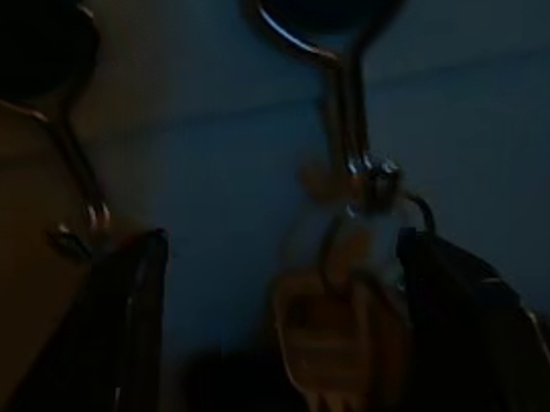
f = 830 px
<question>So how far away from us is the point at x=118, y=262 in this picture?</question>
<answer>9.5 centimetres</answer>
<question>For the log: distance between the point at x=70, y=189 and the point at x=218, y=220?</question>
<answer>2.1 centimetres</answer>
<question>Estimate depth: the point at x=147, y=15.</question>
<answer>10.3 centimetres</answer>
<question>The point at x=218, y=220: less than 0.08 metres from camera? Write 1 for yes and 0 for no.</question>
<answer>0</answer>
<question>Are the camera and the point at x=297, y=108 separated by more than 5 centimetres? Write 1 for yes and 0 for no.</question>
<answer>1</answer>
